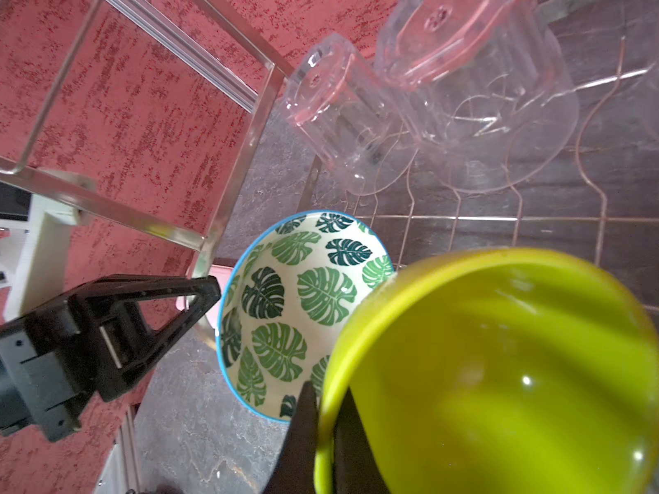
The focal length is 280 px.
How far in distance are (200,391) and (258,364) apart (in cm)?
34.0

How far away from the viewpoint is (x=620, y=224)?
0.561ft

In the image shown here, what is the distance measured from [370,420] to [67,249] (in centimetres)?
21.2

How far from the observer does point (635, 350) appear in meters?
0.089

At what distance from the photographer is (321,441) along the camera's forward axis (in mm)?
74

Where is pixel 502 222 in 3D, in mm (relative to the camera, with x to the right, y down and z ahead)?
(131, -18, 215)

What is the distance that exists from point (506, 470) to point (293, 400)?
10.9 centimetres

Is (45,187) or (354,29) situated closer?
(45,187)

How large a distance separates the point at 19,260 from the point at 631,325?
0.293m

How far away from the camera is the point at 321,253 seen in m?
0.198

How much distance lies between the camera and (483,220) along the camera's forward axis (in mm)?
225

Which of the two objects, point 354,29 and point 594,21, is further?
point 354,29

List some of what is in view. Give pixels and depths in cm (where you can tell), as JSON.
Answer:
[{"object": "green-leaf bowl", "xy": [293, 308], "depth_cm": 20.0}, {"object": "lime-green bowl", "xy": [508, 376]}]

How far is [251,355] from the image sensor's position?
0.168m

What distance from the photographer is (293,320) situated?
199 millimetres

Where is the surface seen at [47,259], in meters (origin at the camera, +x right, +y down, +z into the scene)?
(-0.175, 0.007, 0.167)

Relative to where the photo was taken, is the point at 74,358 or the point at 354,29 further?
the point at 354,29

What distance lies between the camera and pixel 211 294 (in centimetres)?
20.6
